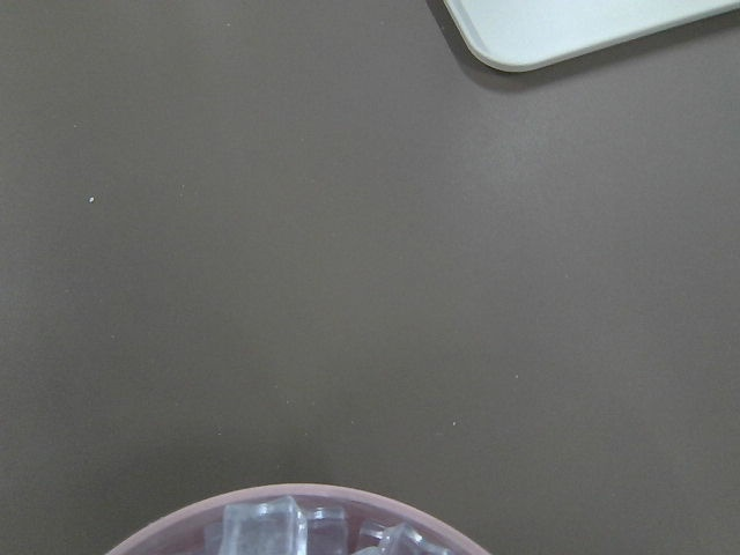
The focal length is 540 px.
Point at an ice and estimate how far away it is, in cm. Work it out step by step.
Position in the image: (258, 528)
Endpoints: (223, 525), (305, 525)
Size in pixels = 305 − 223 = 82 px
Actual size ≈ 2.8 cm
Depth = focal length × actual size / size in pixels = 540 × 2.8 / 82 = 18.4 cm
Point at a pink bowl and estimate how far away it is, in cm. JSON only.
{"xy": [176, 532], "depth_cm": 18.3}
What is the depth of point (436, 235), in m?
0.32
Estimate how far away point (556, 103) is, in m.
0.35
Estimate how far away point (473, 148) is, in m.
0.34
